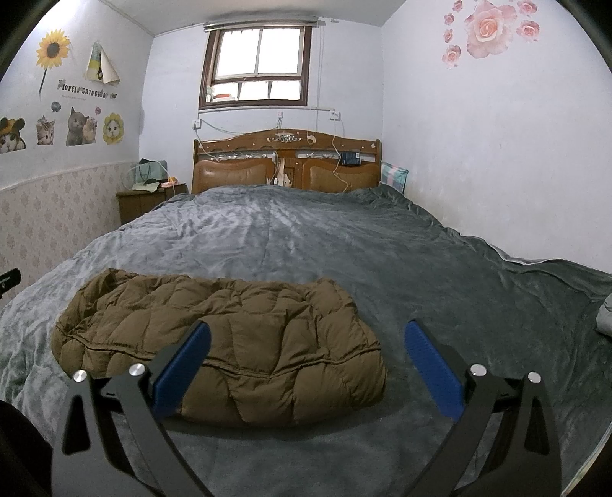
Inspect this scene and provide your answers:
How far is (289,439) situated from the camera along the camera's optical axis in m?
0.210

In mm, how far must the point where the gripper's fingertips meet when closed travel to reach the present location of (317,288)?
272

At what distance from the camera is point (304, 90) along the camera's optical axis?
1856 mm

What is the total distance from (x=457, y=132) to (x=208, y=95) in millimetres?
2176

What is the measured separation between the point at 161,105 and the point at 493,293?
2.914m

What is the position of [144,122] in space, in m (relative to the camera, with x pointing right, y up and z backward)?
(-1.732, 1.380, -1.778)

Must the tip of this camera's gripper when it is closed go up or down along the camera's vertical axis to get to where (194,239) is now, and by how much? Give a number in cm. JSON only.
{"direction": "up", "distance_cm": 8.1}

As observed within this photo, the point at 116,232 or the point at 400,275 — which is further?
the point at 116,232

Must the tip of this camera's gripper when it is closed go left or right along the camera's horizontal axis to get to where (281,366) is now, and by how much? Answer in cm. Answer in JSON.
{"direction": "left", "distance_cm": 2.9}

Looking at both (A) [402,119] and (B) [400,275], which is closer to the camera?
(B) [400,275]

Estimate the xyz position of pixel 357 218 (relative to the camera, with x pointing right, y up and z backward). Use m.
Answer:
(0.283, 0.183, -1.268)

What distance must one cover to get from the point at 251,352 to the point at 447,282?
598mm

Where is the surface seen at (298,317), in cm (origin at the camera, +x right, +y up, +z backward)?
(-1.0, -9.3, -31.8)

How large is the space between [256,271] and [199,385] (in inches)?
18.07

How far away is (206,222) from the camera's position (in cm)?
109.3

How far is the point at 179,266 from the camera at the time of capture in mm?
633

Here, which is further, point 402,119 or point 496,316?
point 402,119

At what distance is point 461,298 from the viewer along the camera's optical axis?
0.518 meters

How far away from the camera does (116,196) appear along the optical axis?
5.394 feet

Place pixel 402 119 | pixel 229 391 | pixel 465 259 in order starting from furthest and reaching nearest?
1. pixel 402 119
2. pixel 465 259
3. pixel 229 391

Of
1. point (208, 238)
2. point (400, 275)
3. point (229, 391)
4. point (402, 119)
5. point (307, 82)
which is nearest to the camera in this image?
point (229, 391)

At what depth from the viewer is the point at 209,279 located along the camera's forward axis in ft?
1.314

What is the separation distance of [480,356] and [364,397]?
0.925ft

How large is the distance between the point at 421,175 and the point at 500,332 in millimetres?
1312

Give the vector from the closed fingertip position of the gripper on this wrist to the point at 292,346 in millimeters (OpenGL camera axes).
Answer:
(-17, -79, -140)

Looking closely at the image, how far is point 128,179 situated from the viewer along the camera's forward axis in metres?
1.802

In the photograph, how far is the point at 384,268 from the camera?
0.692m
